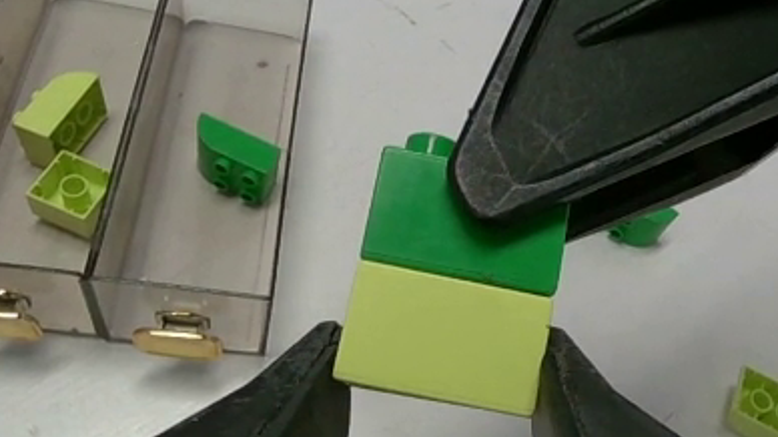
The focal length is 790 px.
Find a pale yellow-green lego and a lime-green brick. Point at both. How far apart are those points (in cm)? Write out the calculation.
Pale yellow-green lego: at (430, 337), depth ~ 12.3 cm
Lime-green brick: at (69, 197), depth ~ 39.3 cm
Difference in the image plane ~ 20.0 cm
Depth difference = 39.3 - 12.3 = 27.0 cm
Distance = sqrt(difference in the image plane**2 + depth difference**2) = sqrt(20.0**2 + 27.0**2) = 33.6 cm
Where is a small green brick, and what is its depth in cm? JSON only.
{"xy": [768, 413], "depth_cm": 44.3}
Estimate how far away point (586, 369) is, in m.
0.118
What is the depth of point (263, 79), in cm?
48.9
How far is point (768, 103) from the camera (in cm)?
12.8
